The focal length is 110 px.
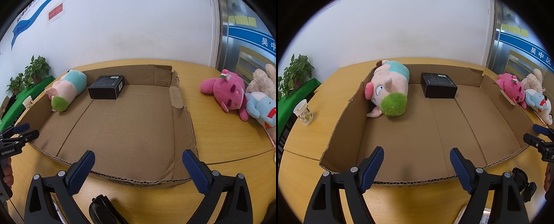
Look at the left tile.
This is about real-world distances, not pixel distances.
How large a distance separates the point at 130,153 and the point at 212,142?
18.4 cm

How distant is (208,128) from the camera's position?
22.2 cm

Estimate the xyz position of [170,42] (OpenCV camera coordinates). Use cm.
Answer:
(23.6, -55.8, 59.3)

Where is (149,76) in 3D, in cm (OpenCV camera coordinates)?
(4.0, -15.0, 35.1)

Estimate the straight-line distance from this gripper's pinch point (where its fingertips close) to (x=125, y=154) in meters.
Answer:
0.071

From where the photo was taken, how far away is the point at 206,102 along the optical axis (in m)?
0.299

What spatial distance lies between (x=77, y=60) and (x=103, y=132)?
92.4cm

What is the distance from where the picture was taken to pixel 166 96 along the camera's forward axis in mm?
314

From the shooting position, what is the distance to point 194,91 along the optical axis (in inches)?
13.71

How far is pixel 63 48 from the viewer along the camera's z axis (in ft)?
2.145

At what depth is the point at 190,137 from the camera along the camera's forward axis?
13.1cm

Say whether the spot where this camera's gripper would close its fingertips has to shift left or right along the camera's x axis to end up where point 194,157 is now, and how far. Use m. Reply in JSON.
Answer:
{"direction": "right", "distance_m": 0.051}

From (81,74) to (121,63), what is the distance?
1.302 feet

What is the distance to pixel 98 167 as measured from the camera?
17.2cm

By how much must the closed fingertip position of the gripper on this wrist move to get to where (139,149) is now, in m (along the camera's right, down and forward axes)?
(0.002, 0.020, 0.067)

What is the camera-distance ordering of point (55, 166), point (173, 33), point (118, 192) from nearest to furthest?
point (118, 192)
point (55, 166)
point (173, 33)

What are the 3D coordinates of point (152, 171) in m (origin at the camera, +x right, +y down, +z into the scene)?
(0.024, 0.087, 0.163)

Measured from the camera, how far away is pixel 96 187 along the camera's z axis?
0.148 meters

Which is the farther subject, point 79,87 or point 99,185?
point 79,87

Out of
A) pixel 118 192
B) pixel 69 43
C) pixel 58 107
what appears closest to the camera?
pixel 118 192

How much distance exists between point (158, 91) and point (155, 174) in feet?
0.840

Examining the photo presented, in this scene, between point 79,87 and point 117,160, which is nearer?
point 117,160

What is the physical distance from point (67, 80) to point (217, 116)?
48.8 cm

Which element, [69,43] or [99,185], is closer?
[99,185]

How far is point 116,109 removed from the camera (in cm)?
28.6

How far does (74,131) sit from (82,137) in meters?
0.038

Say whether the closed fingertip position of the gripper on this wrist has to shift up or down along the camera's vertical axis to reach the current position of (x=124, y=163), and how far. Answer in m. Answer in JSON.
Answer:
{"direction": "down", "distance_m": 0.041}
